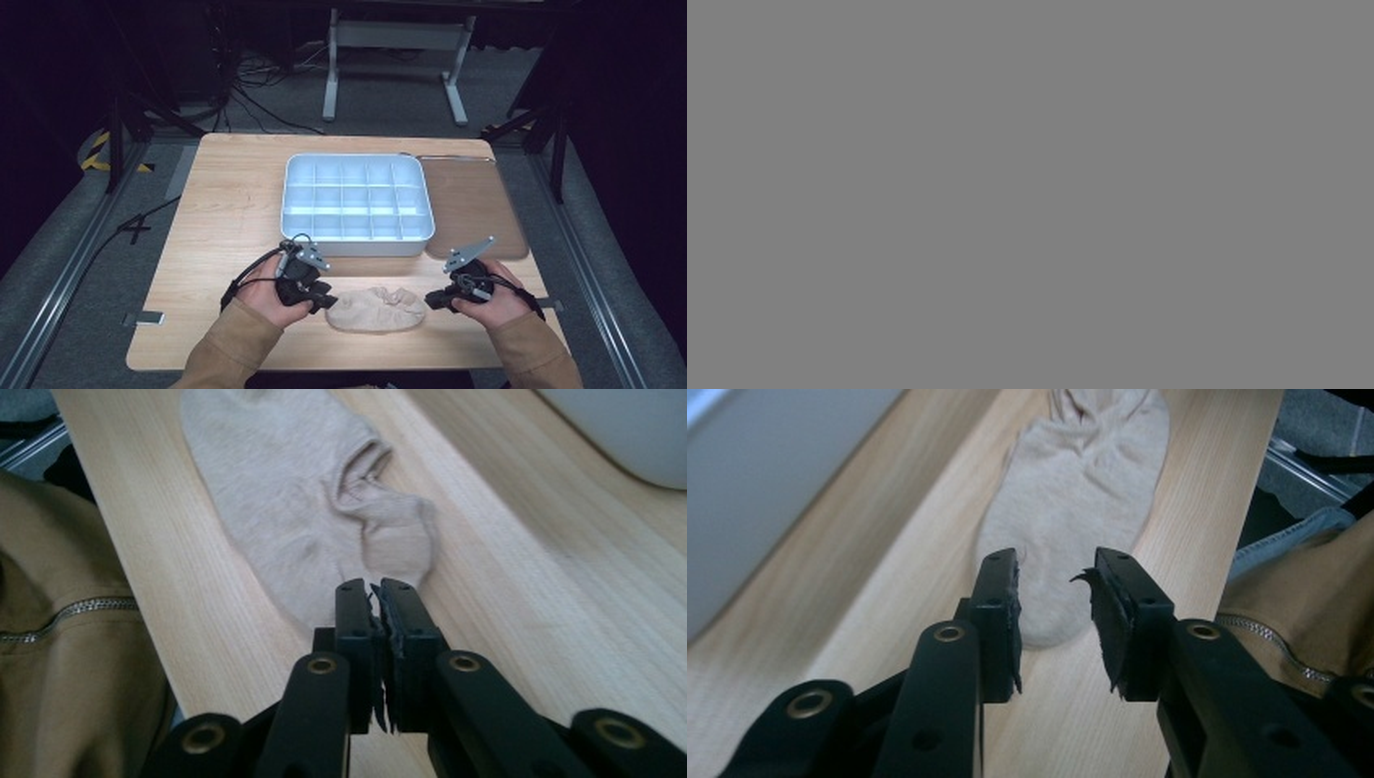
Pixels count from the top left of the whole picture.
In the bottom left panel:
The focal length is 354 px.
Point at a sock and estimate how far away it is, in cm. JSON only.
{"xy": [292, 493], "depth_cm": 17.3}
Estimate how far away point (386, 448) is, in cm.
17.2
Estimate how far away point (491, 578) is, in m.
0.151
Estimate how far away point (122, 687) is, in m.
0.189
